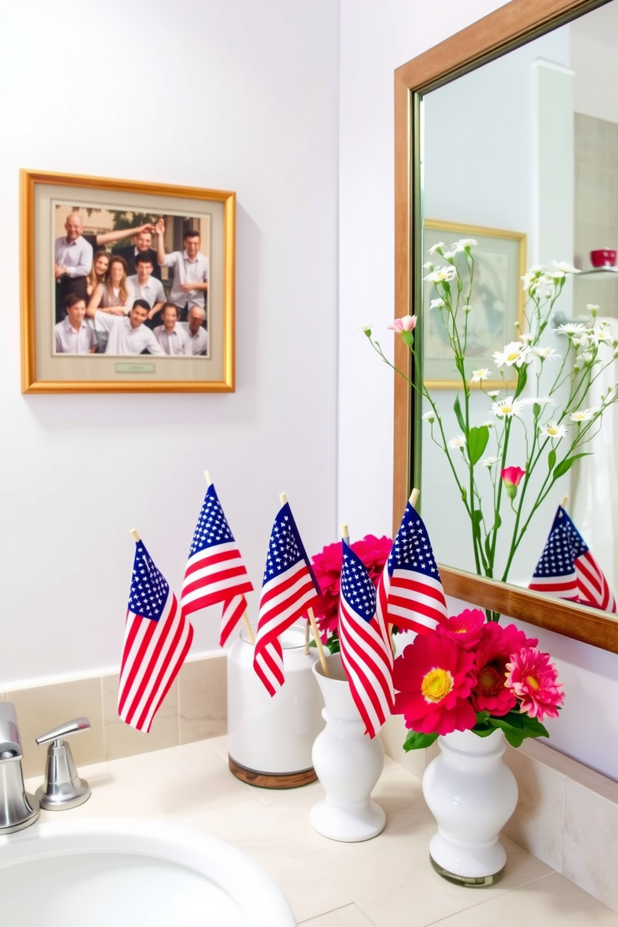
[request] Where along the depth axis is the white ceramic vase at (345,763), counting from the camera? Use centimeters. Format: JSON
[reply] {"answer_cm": 148.3}
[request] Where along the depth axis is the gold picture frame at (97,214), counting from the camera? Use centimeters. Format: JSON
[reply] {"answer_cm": 165.4}
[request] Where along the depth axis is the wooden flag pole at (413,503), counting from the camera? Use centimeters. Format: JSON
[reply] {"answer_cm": 142.7}
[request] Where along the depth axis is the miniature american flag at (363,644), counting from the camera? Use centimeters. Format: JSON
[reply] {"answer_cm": 141.3}
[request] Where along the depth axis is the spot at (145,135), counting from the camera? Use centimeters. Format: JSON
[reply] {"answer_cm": 168.8}
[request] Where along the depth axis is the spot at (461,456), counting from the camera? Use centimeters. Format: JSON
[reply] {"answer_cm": 156.3}
